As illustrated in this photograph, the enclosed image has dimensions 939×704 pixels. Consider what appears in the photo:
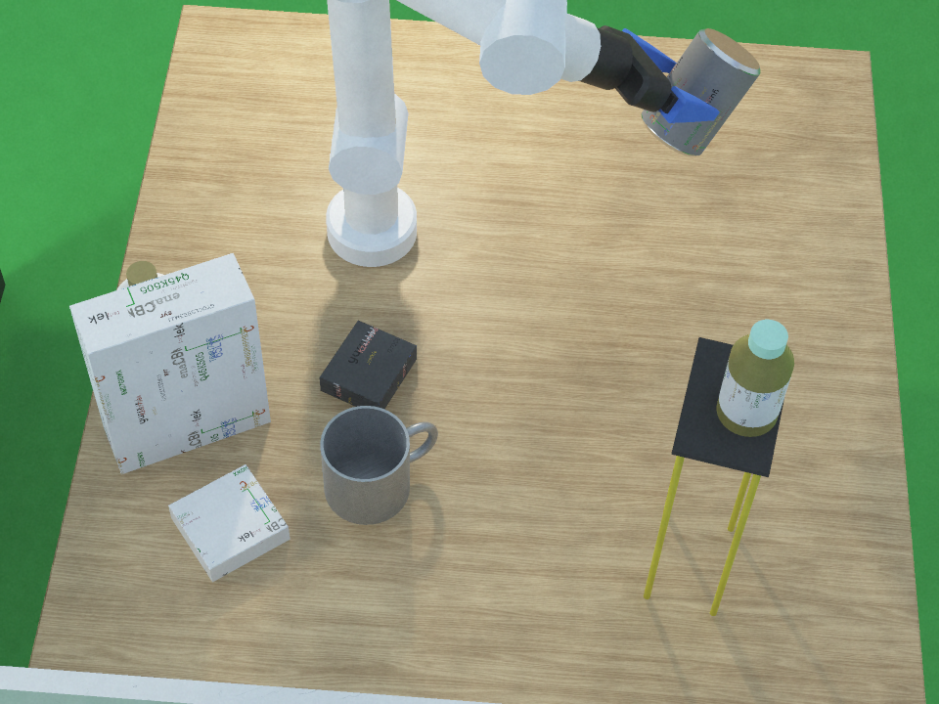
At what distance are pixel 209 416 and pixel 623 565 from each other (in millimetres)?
441

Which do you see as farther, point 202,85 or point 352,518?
point 202,85

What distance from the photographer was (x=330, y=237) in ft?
6.26

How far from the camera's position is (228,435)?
5.834ft

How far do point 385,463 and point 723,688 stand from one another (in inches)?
16.00

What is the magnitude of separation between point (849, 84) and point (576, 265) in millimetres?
443

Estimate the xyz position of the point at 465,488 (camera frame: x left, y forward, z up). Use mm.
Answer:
(4, 1754, -139)

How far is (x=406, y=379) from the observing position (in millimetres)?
1827

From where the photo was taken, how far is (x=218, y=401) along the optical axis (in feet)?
5.65

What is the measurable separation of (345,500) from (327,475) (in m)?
0.03

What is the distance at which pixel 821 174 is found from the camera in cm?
200.5

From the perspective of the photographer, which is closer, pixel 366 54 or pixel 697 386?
pixel 697 386

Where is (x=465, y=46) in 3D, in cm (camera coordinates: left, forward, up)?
(0.5, 210.8, 37.4)

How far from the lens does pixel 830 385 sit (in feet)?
6.03

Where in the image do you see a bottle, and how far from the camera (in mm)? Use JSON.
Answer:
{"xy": [756, 379], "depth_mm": 1388}

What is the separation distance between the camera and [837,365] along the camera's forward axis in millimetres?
1852

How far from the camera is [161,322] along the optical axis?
1597 millimetres

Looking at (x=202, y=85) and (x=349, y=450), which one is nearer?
(x=349, y=450)
